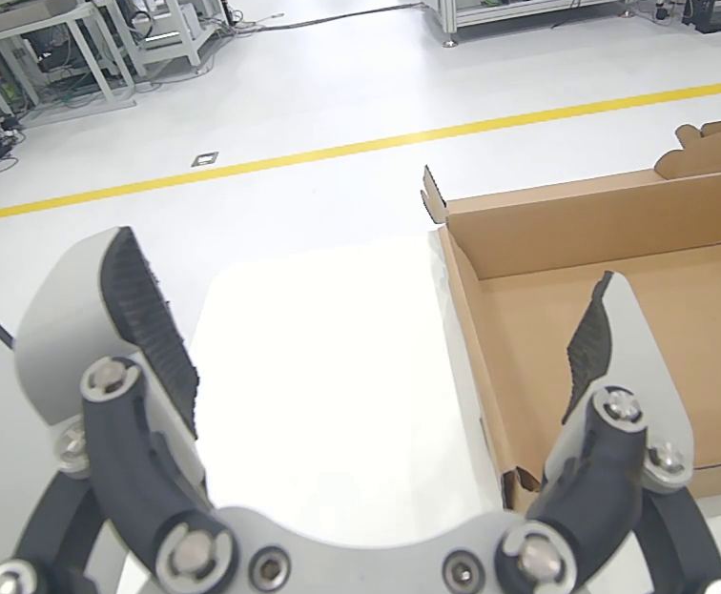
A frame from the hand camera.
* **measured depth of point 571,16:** 274 cm
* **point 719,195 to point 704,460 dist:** 23 cm
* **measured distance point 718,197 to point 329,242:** 132 cm
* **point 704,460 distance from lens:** 27 cm
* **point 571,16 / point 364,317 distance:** 326 cm
